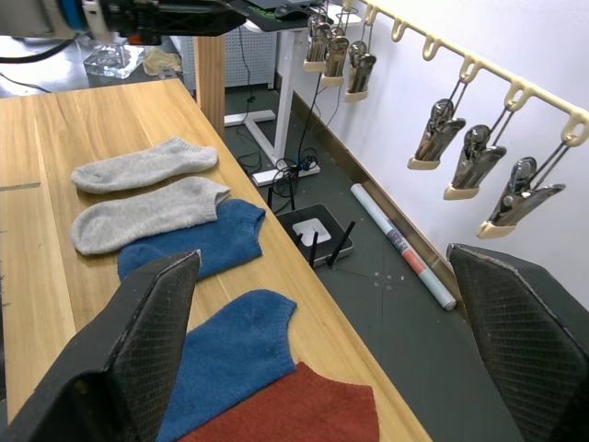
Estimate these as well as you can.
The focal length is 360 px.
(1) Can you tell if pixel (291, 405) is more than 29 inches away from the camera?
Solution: no
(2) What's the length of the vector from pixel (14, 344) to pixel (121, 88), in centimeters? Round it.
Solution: ~49 centimeters
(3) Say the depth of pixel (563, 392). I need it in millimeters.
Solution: ~63 millimeters
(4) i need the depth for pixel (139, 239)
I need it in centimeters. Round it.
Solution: ~42 centimeters
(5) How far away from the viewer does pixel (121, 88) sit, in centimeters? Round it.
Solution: ~65 centimeters
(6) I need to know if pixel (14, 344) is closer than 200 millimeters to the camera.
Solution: no
